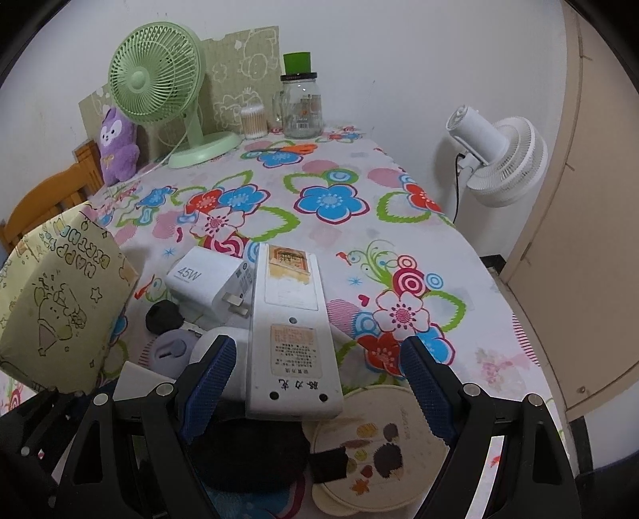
Operator: Between the green desk fan near <160, 92> and the white floor fan near <499, 160>, which is at greater depth?
Robot: the white floor fan
Operator: Ranking the white power strip near <290, 335> and the spot at <155, 304> by distance from the camera, which comes out farther?
Robot: the spot at <155, 304>
Operator: Distance of the round patterned lid near <380, 451> from the lens?
Robot: about 9.8 centimetres
Operator: Tell me the distance from the camera to the spot at <275, 290>.
Robot: about 14.3 centimetres
Operator: Depth to the spot at <422, 375>, please.
Robot: about 8.6 centimetres
